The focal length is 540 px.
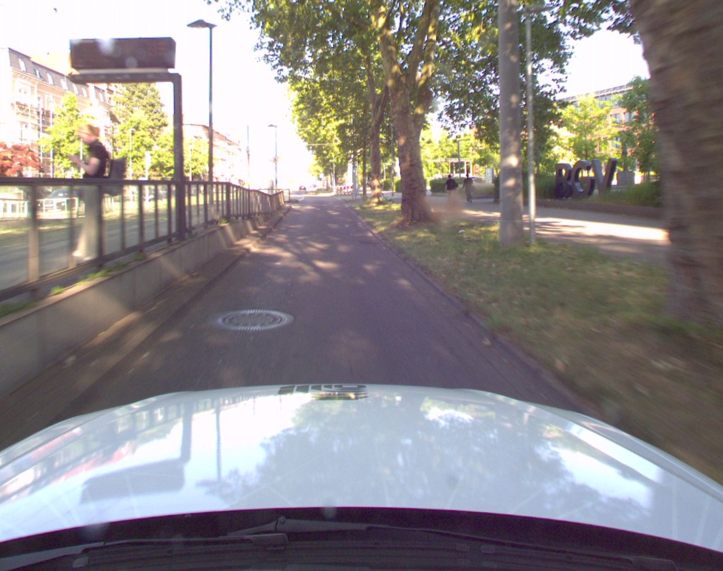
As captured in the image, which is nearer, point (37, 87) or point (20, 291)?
point (20, 291)

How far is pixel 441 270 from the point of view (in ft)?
29.2

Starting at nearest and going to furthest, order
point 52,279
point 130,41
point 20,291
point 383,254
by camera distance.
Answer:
point 20,291 < point 52,279 < point 130,41 < point 383,254

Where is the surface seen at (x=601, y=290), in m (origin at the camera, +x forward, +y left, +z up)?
(6.47, -2.68, -0.02)

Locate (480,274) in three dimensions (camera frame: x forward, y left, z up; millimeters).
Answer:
(8016, -1670, 192)

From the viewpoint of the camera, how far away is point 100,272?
5195 mm

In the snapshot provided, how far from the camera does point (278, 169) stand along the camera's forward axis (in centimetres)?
2851

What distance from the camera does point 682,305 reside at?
4203mm

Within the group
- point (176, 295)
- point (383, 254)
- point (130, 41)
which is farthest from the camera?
point (383, 254)

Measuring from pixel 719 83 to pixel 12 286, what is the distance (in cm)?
516

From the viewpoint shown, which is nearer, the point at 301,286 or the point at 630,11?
the point at 630,11

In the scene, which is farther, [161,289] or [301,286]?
[301,286]

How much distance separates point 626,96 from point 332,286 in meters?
33.7

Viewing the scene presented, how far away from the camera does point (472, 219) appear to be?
18174mm

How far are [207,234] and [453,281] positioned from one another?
4546mm

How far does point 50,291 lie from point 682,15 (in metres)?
5.24

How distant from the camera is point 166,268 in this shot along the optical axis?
23.2 ft

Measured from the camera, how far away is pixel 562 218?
17.0 meters

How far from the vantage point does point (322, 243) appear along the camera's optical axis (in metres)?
14.5

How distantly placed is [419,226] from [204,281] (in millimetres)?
9464

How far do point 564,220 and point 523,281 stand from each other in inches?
389

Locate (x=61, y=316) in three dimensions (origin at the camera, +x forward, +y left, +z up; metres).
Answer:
(4.23, 2.40, -0.25)

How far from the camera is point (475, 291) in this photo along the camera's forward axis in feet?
23.8
